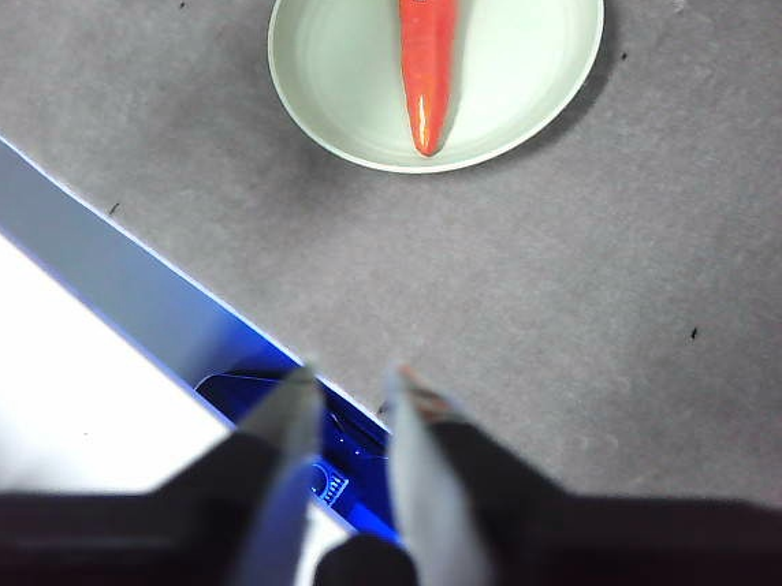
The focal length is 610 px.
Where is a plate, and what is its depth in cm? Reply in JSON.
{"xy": [522, 40], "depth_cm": 37.4}
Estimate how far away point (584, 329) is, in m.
0.320
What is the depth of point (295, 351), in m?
0.349
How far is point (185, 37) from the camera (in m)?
0.431
